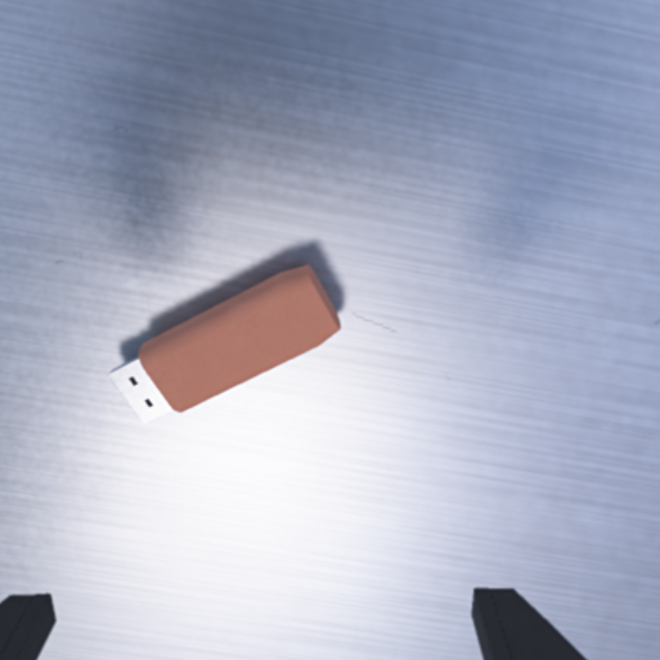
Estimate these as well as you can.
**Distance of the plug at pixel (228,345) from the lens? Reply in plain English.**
The plug at pixel (228,345) sits about 14.0cm away.

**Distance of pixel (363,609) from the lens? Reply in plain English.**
Pixel (363,609) sits about 18.0cm away.

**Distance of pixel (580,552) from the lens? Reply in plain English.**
Pixel (580,552) sits about 17.3cm away.

